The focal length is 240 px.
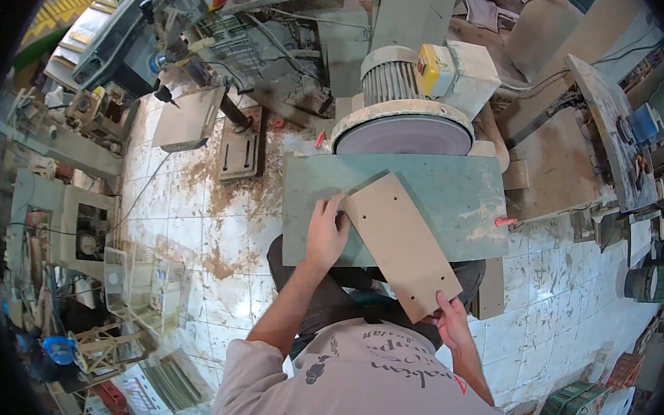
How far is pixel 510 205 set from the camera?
95.7 centimetres

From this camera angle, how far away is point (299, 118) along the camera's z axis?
1.157 meters

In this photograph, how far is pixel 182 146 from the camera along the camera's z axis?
71.4 centimetres

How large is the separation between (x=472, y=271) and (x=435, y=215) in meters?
0.241

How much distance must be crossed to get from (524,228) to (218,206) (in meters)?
1.662

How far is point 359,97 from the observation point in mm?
555

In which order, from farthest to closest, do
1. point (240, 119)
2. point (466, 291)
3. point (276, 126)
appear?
1. point (276, 126)
2. point (240, 119)
3. point (466, 291)

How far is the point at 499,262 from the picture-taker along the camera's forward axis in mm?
757

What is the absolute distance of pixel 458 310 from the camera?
390 mm

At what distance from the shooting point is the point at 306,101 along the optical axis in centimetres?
116.2

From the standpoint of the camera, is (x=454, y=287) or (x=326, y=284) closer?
(x=454, y=287)

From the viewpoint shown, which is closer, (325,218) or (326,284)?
(325,218)

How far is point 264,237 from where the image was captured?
1.127 metres

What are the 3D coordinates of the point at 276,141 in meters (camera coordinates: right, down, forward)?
(-0.301, -0.350, 1.213)

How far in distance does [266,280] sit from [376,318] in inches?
28.05

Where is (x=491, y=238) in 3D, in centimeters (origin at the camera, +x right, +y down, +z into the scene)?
(35.7, 7.0, 44.1)

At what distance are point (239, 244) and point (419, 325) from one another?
0.922 meters

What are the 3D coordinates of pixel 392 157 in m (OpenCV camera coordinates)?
(0.131, -0.109, 0.497)

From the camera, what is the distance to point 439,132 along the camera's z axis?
39.7 cm

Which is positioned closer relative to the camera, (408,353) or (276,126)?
(408,353)

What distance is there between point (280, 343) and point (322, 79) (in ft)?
4.189

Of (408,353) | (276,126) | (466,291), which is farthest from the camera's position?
(276,126)

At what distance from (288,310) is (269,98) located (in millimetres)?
1194
